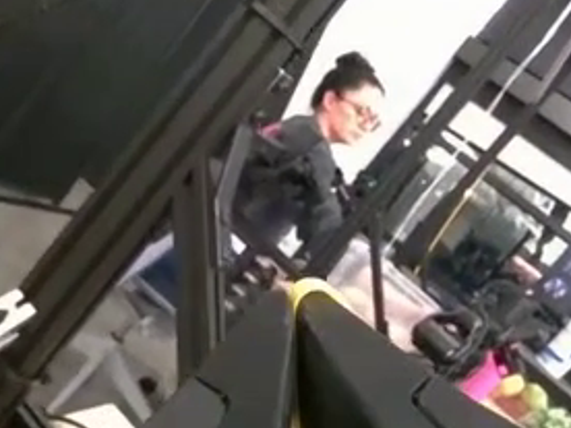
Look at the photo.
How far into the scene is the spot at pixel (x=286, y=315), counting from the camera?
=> About 3.7 in.
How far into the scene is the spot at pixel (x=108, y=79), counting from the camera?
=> About 121.2 in.
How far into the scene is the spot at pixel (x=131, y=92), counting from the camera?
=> About 128.2 in.
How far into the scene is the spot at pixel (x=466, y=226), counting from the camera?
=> About 165.5 in.
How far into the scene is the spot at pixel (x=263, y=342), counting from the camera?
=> About 3.3 in.
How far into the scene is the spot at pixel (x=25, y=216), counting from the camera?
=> About 116.7 in.
